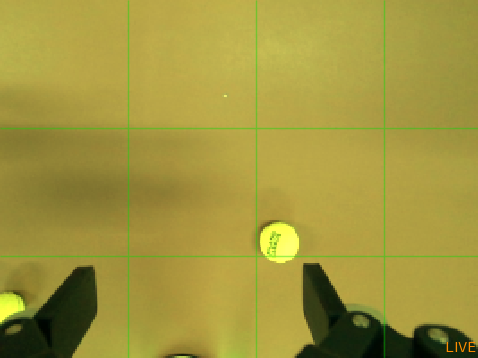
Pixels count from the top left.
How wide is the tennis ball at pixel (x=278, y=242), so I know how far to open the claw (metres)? 0.069 metres
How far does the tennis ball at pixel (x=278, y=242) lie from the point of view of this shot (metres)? 0.598 metres
